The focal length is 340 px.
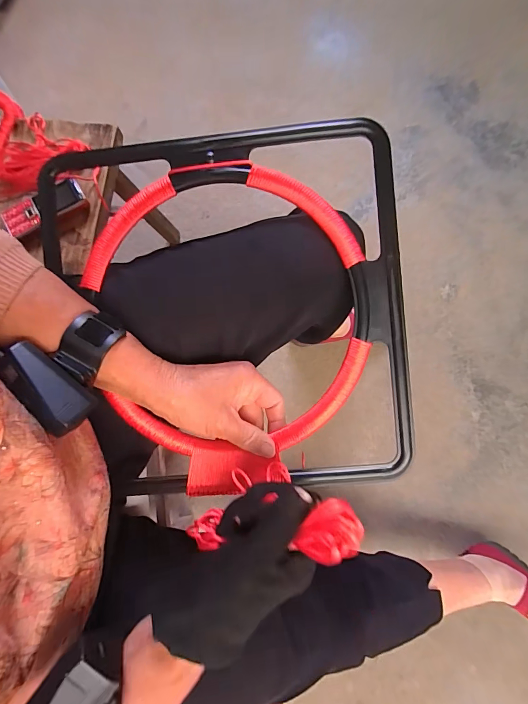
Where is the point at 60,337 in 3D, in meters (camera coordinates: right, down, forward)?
(-0.160, -0.011, 0.270)

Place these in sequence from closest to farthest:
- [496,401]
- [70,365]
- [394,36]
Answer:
[70,365] → [496,401] → [394,36]

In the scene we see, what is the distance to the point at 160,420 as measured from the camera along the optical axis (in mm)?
328

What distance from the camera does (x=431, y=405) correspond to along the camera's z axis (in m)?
0.791

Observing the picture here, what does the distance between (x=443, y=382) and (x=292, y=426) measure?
0.623 meters

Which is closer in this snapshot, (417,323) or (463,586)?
(463,586)

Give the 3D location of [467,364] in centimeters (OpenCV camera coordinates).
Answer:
(48.2, 3.0, 81.4)

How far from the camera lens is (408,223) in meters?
0.892

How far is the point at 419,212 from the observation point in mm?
901

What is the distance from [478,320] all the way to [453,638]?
680mm

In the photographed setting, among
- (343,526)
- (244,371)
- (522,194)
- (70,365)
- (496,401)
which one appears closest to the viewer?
(343,526)

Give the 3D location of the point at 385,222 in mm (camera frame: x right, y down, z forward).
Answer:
(110, -117, 310)

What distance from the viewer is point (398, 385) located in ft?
1.063

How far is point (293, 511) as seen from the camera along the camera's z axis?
0.740 feet

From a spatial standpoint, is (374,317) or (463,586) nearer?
(374,317)

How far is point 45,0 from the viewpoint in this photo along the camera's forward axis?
1263 millimetres

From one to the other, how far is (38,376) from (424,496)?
775 millimetres

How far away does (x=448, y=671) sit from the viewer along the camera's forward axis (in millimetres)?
677

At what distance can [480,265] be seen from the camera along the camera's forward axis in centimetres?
86.0

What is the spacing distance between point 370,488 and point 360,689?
1.229ft

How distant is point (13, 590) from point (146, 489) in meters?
0.123

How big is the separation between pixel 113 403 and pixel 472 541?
779 millimetres

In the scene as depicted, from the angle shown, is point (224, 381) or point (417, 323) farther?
point (417, 323)
